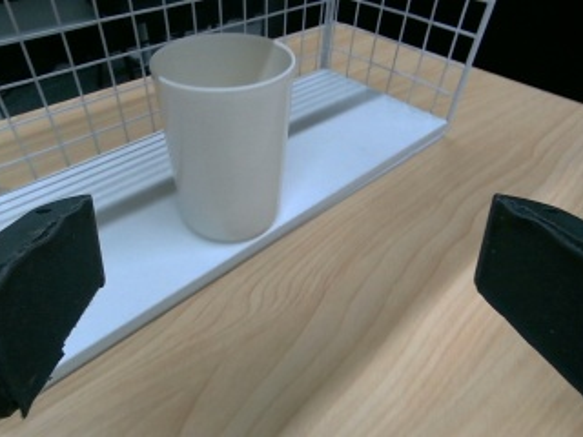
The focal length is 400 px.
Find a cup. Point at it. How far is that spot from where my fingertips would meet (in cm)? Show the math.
Where the fingertips would meet: pixel (296, 225), depth ≈ 11.2 cm
Cup: pixel (221, 73), depth ≈ 23.1 cm
Ahead = object depth − fingertip depth = 23.1 − 11.2 = 11.9 cm
Right of the fingertips ≈ -3.3 cm
Down from the fingertips ≈ -8.7 cm
Distance = √(ahead² + right² + down²) = √(11.9² + (-3.3)² + (-8.7)²) = 15.1 cm
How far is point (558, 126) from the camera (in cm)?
38.7
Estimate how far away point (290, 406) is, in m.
0.189
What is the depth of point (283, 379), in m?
0.198
